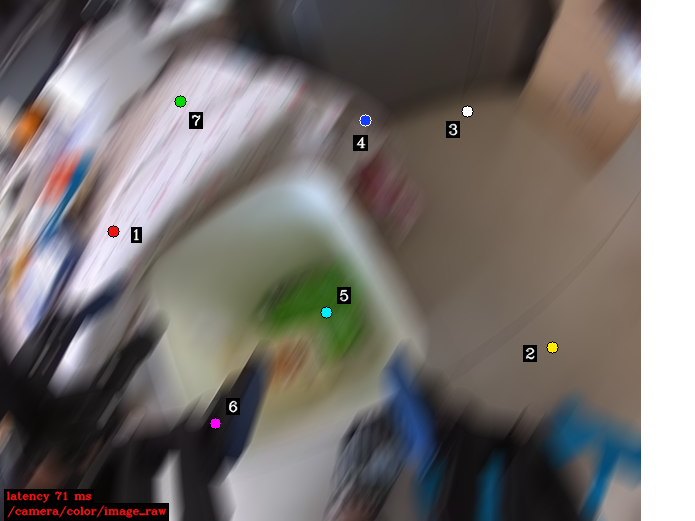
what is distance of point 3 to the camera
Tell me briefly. Around 21.2 in.
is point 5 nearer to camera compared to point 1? No
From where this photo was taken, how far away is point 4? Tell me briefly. 10.7 in, roughly.
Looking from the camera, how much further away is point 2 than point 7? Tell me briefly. 3.5 in.
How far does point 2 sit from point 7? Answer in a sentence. The distance is about 28.7 in.
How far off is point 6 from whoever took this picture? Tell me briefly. Roughly 2.5 in.
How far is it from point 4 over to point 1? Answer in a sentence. The distance is about 11.7 in.
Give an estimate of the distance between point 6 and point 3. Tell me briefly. Approximately 30.3 in.
